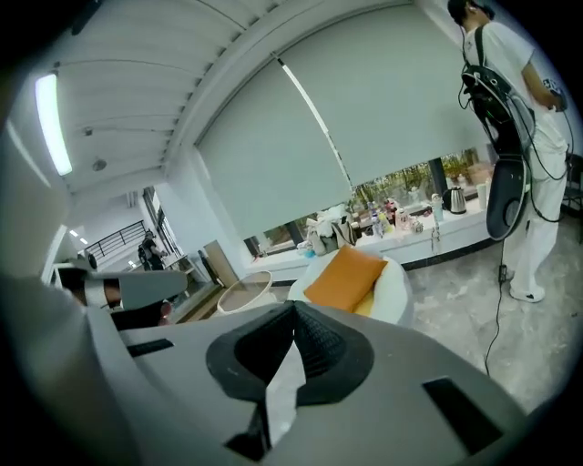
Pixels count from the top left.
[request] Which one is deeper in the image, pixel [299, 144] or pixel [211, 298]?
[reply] pixel [211, 298]
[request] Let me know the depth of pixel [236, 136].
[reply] 1.44 m
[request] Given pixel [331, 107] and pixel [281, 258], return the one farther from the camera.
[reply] pixel [281, 258]
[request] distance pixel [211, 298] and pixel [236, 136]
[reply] 2.74 m
